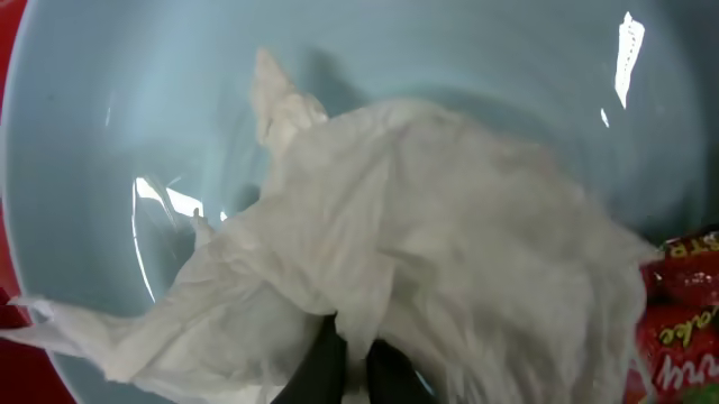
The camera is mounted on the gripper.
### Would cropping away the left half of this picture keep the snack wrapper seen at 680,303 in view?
yes

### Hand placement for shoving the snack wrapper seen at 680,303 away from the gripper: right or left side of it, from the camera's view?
left

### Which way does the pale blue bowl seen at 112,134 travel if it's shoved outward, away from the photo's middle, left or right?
left

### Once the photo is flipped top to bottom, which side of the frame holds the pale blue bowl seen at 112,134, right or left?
left

